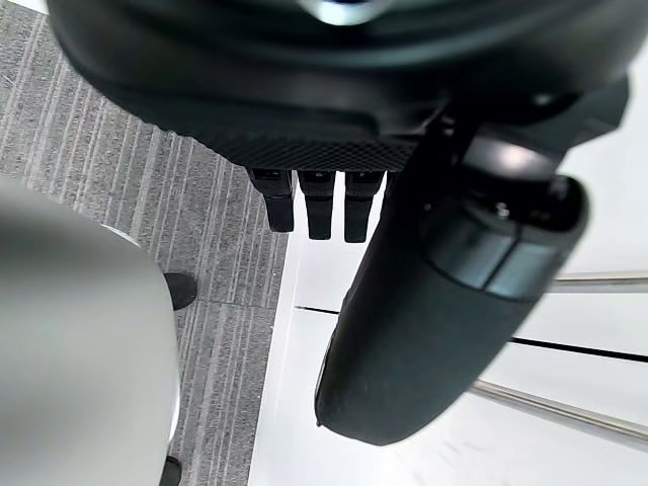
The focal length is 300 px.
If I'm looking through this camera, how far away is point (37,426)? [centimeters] 7.8 cm
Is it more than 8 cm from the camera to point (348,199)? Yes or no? yes
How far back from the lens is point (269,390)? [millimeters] 566 mm
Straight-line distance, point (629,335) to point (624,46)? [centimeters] 15.1 cm
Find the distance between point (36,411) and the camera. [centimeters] 8.0 cm
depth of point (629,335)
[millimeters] 138 mm
